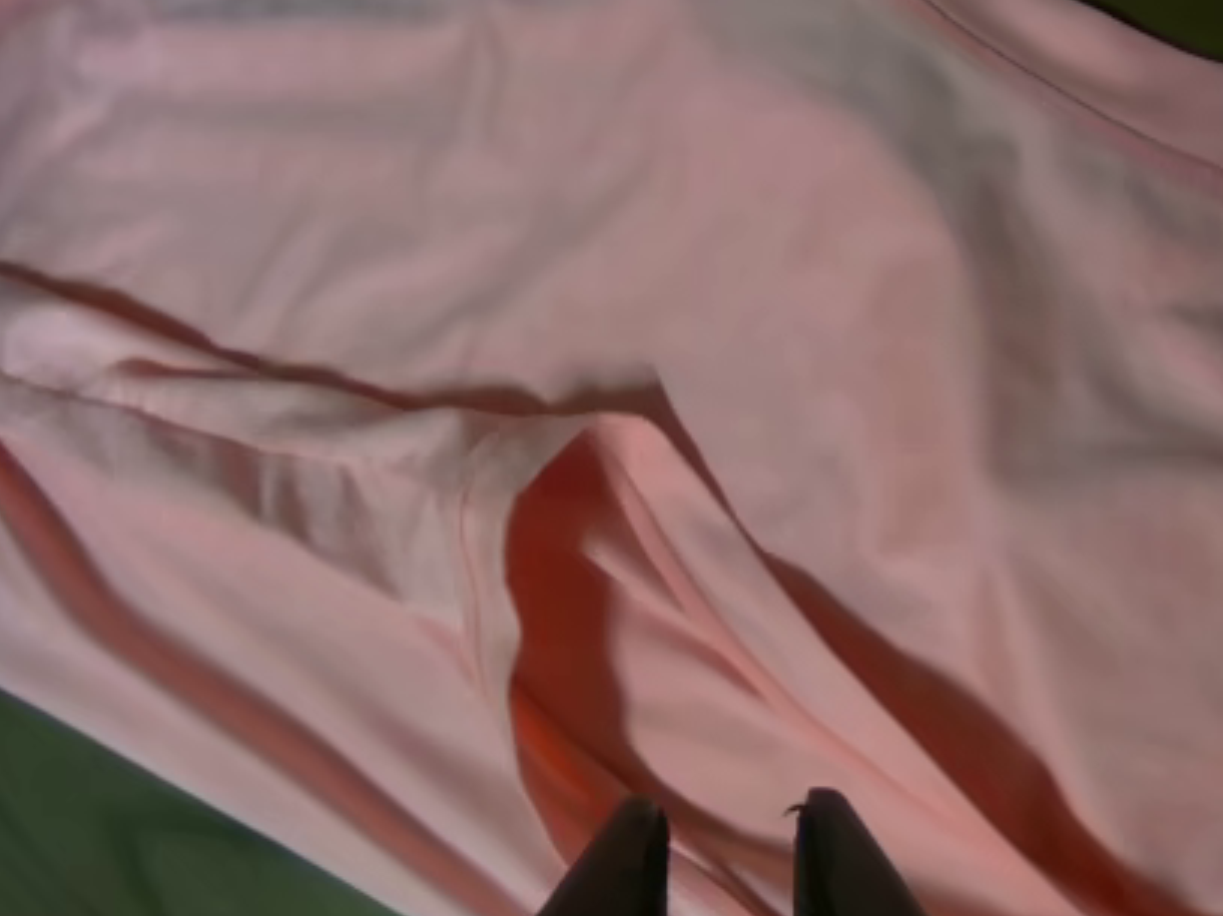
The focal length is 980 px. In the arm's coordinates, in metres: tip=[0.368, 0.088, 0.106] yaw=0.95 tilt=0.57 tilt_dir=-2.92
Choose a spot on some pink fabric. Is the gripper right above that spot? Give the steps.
Pink fabric: pixel (710, 391)
Where the gripper would land: (978, 655)
Offset right in the image ~ -0.061 m
Offset up in the image ~ 0.055 m
Image right, in the arm's axes = (cos(yaw), sin(yaw)) = (cos(0.95), sin(0.95)) = (0.582, 0.813)
Image up, in the arm's axes = (-sin(yaw), cos(yaw)) = (-0.813, 0.582)
Move = offset right * image right + offset up * image up = -0.061 * (0.582, 0.813) + 0.055 * (-0.813, 0.582) = (-0.080, -0.018) m
New position = tip + move = (0.368, 0.088) + (-0.080, -0.018) = (0.288, 0.070) m
Length of the move = sqrt((-0.080)**2 + (-0.018)**2) = 0.082 m
Lined up (within 0.02 m)? 0.082 >= 0.02, so no
